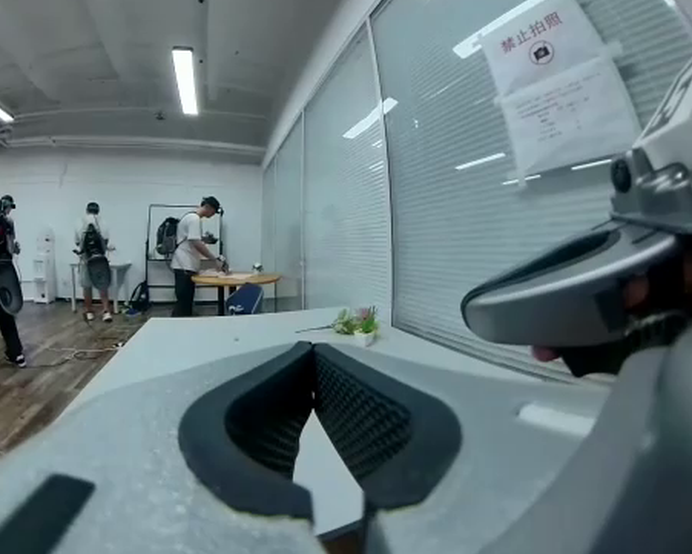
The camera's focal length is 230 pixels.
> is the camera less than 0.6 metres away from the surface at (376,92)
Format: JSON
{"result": false}
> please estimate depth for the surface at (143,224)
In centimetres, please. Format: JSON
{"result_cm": 282.9}
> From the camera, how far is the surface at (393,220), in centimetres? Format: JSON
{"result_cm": 95.9}
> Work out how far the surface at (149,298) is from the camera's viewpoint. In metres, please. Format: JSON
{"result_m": 3.054}
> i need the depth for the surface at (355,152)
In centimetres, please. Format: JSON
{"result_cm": 114.8}
